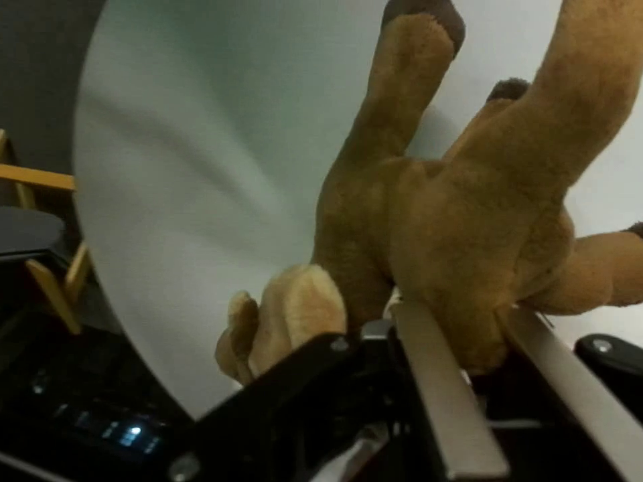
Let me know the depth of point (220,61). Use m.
approximately 0.304 meters

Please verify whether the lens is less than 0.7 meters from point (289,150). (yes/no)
yes

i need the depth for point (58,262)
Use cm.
approximately 179.0 centimeters

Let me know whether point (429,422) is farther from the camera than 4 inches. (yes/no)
no

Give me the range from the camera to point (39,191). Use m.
approximately 2.008 meters

